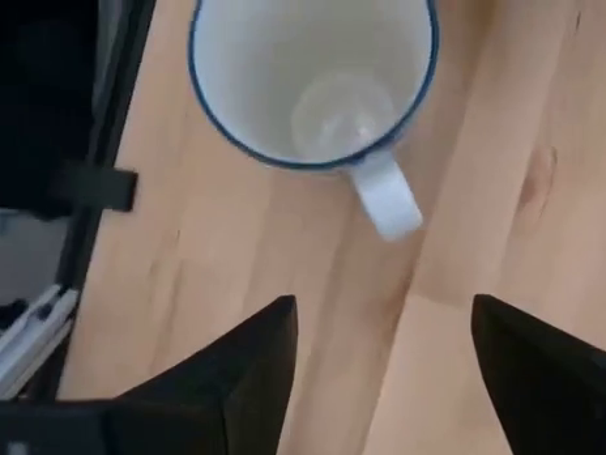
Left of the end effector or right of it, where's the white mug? left
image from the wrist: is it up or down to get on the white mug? up
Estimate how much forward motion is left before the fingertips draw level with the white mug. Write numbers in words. six inches
